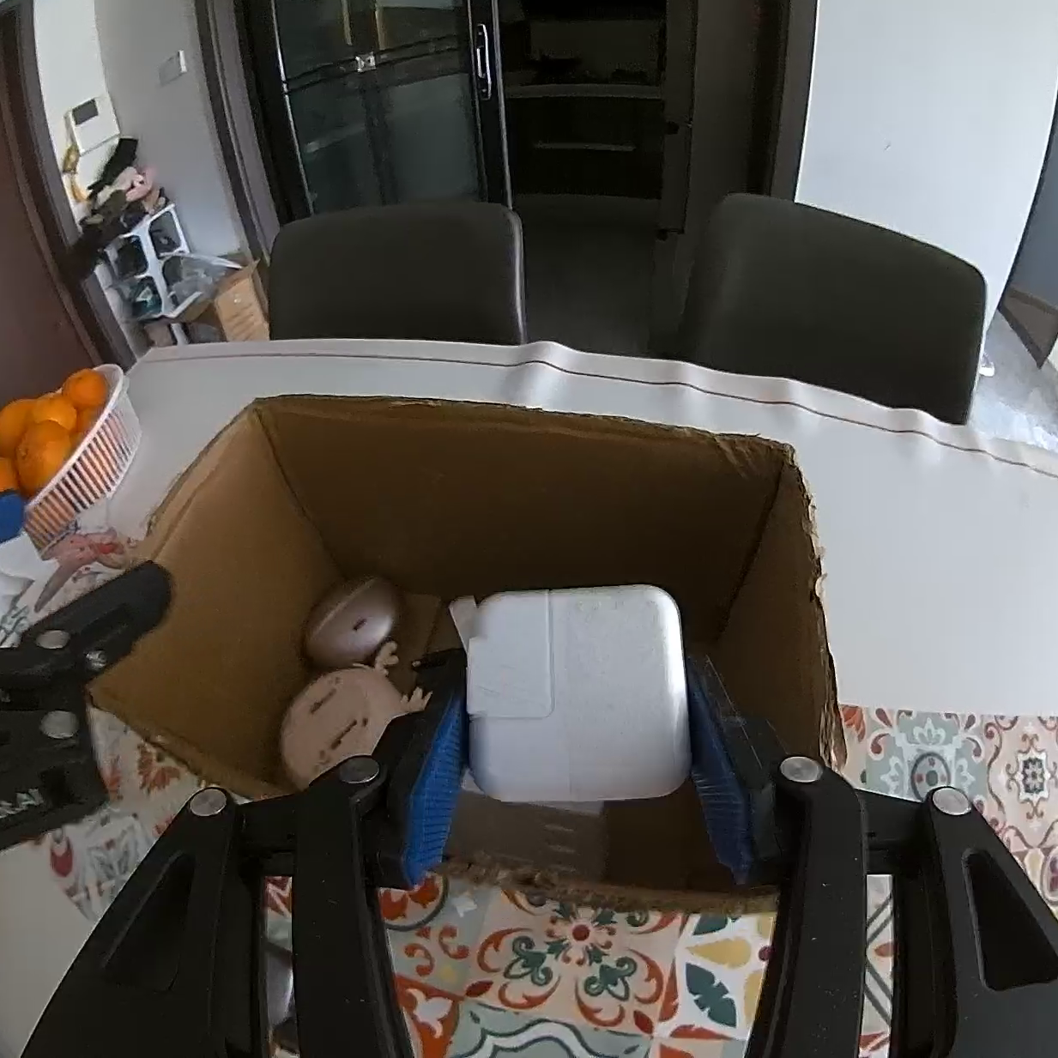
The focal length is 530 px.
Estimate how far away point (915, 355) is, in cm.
52.4
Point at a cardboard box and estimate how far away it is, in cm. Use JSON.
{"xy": [448, 502], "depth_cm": 23.1}
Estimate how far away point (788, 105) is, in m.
0.778
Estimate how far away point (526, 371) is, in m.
0.456
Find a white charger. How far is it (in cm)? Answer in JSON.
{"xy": [577, 703], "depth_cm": 9.7}
